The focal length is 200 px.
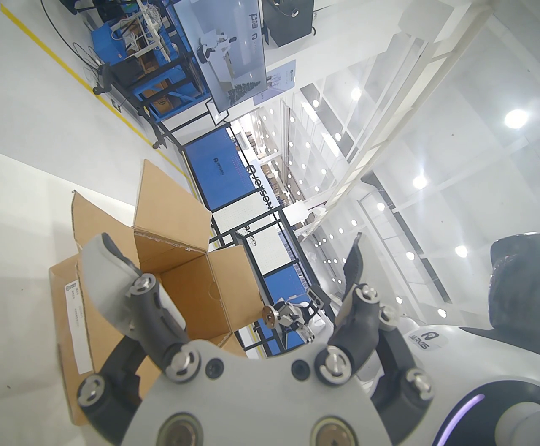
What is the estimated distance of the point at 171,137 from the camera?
3.47m

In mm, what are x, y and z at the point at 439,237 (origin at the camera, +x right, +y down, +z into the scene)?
(4069, 243, 4332)

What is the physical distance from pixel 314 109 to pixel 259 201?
351.6cm

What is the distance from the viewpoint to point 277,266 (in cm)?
337.5

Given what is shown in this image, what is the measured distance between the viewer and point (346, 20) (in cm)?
306.8

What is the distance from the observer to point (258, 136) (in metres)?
5.95

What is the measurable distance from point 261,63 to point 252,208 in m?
2.07

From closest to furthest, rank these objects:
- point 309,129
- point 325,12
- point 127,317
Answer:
point 127,317
point 325,12
point 309,129

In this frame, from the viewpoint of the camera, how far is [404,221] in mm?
5169

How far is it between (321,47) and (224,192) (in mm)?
2956

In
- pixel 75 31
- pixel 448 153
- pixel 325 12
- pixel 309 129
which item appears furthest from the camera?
pixel 309 129

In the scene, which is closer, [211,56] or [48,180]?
[48,180]

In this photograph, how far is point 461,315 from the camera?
4156mm

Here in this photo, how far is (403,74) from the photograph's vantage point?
380.1cm

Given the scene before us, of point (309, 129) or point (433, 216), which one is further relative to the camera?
point (309, 129)

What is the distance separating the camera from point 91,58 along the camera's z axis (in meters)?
1.98

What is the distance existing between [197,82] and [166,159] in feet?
3.74

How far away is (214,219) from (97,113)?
220.0 cm

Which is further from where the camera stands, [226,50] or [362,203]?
[362,203]

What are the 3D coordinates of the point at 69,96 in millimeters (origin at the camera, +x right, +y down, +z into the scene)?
(-1495, -1036, 1469)

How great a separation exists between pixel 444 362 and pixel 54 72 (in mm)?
2616

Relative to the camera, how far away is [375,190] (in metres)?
5.64

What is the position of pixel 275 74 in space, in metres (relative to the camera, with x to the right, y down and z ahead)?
(0.292, -2.596, 3.352)
